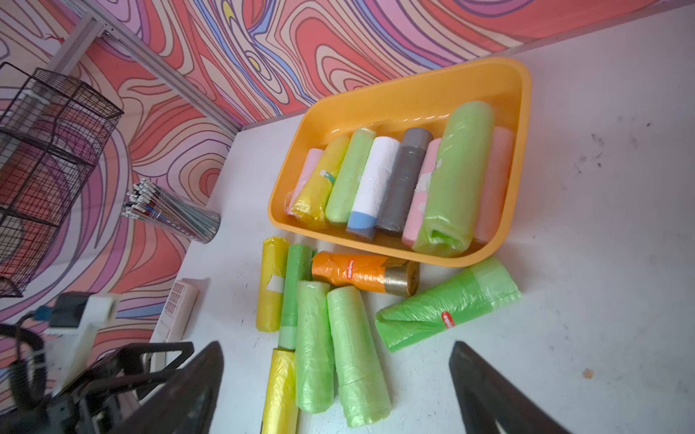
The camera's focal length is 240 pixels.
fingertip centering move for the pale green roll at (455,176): Right by 12.0cm / up by 1.1cm
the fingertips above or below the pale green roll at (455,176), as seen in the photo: Below
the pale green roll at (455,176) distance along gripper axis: 17.7cm
